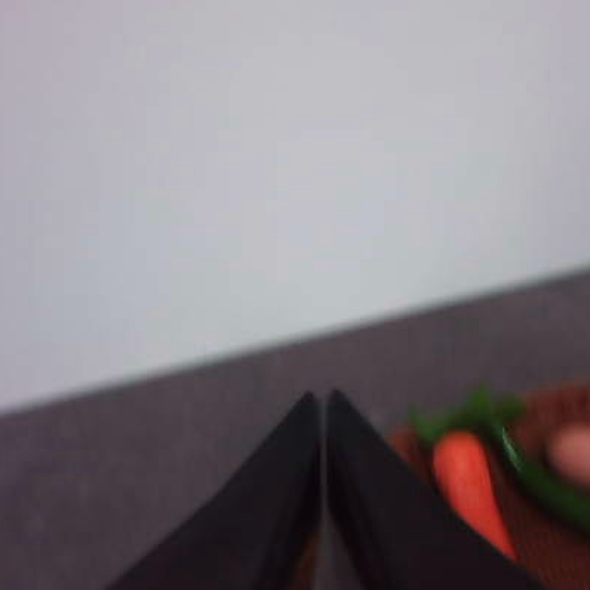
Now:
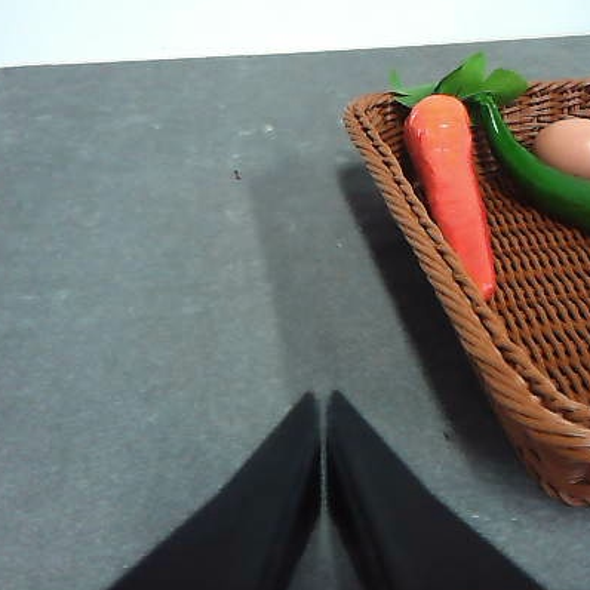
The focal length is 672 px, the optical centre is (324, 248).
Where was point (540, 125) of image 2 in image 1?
[547, 428]
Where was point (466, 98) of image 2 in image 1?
[478, 425]
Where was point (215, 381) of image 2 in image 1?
out of view
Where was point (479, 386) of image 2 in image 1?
out of view
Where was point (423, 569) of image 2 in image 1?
on the gripper
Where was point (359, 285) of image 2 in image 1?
out of view
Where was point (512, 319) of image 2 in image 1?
out of view
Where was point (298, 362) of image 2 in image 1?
out of view
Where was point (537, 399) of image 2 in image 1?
out of view
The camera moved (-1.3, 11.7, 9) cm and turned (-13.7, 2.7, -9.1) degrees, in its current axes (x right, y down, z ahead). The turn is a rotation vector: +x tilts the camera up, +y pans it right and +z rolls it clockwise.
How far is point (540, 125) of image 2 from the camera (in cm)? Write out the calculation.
Same point in image 1: (547, 428)
Lens distortion: small
With the camera's turn undone = (547, 428) rotated by (13.7, -2.7, 9.1) degrees = (487, 291)
Disparity in y = 291 - 125 = 166 px
Pixels from centre = 291 - 248 = 43 px
Depth = (focal length * move down - pixels from centre * move ahead) / disparity = (672 * 11.7 - 43 * 9) / 166 = (7862.4 - 387) / 166 = 7475.4 / 166 = 45.0 cm
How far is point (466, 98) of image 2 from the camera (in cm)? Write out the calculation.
Same point in image 1: (478, 425)
Lens distortion: small
With the camera's turn undone = (478, 425) rotated by (13.7, -2.7, 9.1) degrees = (424, 279)
Disparity in y = 279 - 98 = 181 px
Pixels from centre = 279 - 248 = 31 px
Depth = (focal length * move down - pixels from centre * move ahead) / disparity = (672 * 11.7 - 31 * 9) / 181 = (7862.4 - 279) / 181 = 7583.4 / 181 = 41.9 cm
